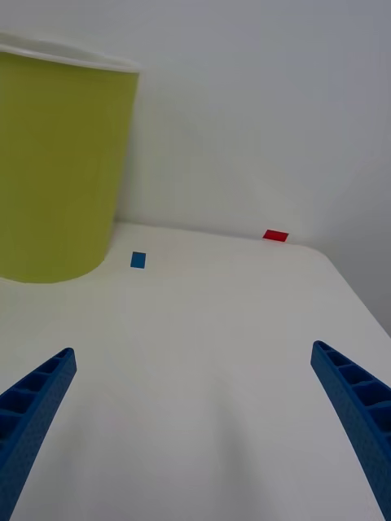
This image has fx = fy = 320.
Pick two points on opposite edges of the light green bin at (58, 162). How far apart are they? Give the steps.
Real span ≈ 28.5 cm
Edge pixels: (69, 47), (69, 278)
Span in pixels = 278 − 47 = 231 px
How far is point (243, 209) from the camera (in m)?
0.546
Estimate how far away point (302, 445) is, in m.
0.271
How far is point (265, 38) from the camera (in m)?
0.405
